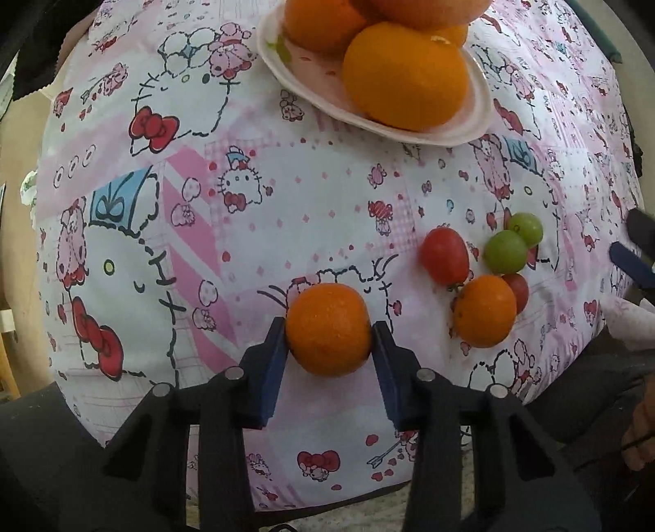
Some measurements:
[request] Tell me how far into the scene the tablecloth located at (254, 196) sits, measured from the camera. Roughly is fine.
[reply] 13 cm
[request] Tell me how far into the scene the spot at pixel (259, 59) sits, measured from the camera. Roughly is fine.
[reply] 13 cm
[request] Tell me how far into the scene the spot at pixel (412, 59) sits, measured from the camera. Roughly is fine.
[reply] 10 cm
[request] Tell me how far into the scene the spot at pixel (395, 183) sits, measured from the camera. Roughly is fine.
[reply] 15 cm
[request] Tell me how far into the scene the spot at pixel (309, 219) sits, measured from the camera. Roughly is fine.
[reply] 14 cm
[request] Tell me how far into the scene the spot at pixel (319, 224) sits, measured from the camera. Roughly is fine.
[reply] 14 cm
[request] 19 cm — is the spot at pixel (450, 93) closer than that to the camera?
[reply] yep
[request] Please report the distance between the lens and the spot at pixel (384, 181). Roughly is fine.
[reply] 15 cm
